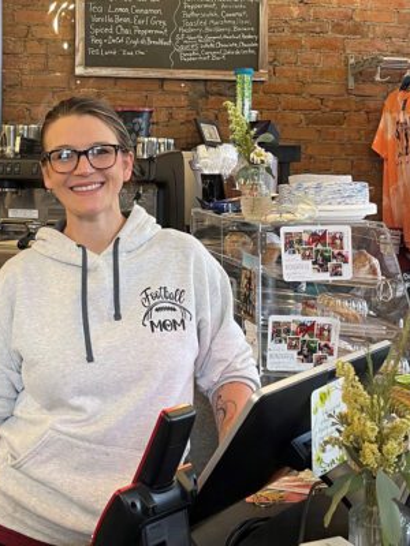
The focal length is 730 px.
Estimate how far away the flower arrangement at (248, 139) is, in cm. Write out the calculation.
Opposite edges: (223, 103), (265, 168)
Actual size ≈ 22.1 cm
Size in the image = √((265 - 223)² + (168 - 103)²) = 77 px
Depth = focal length × actual size / size in the image = 730 × 22.1 / 77 = 209.5 cm
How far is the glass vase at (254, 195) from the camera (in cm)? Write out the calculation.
Opposite edges: (253, 164), (255, 220)
Actual size ≈ 15.9 cm
Size in the image = √((255 - 253)² + (220 - 164)²) = 56 px
Depth = focal length × actual size / size in the image = 730 × 15.9 / 56 = 207.3 cm
